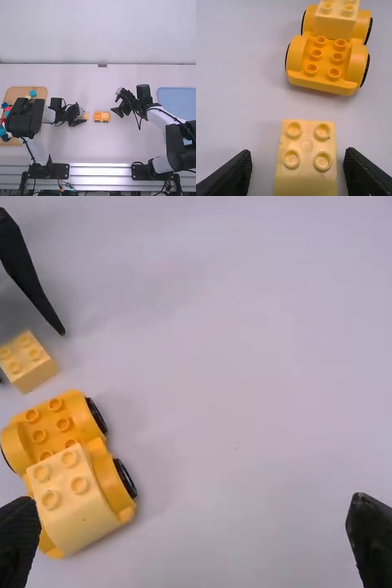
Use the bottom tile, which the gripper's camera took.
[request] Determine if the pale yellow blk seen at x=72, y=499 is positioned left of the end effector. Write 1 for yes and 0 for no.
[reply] 1
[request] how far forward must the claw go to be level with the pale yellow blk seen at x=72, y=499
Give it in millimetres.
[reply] roughly 56 mm
